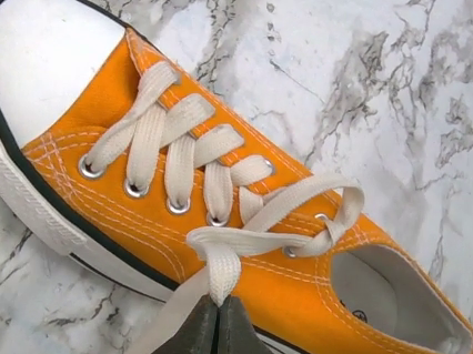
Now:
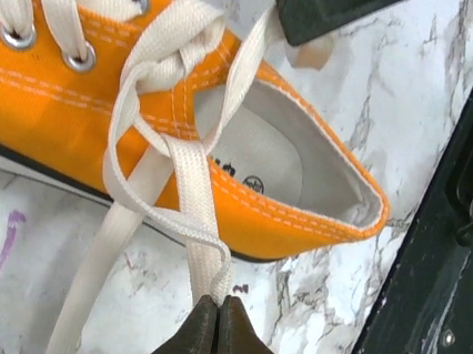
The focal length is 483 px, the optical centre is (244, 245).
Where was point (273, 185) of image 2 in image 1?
[374, 318]
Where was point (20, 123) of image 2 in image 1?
hidden
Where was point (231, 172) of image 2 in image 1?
[346, 309]
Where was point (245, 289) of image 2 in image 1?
out of view
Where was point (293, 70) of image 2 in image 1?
[381, 220]
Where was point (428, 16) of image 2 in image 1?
out of view
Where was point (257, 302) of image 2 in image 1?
out of view
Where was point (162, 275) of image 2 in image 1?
out of view
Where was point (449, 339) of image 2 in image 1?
out of view
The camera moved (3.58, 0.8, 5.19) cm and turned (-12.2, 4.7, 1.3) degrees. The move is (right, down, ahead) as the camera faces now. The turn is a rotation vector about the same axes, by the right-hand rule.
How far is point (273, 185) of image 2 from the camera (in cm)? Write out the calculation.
Same point in image 1: (374, 318)
Lens distortion: small
Corrected for the turn = (374, 318) rotated by (12.2, -4.7, -1.3) degrees = (332, 212)
Parallax in x = 332 - 273 = 59 px
Pixels from centre = 332 - 244 = 88 px
Depth = (focal length · move right - pixels from centre · move ahead) / parallax = (483 · 3.58 - 88 · 5.19) / 59 = (1729.14 - 456.72) / 59 = 1272.42 / 59 = 21.6 cm
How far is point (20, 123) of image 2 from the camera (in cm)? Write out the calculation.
Same point in image 1: hidden, so can't triangulate
Estimated depth ≈ 13.9 cm
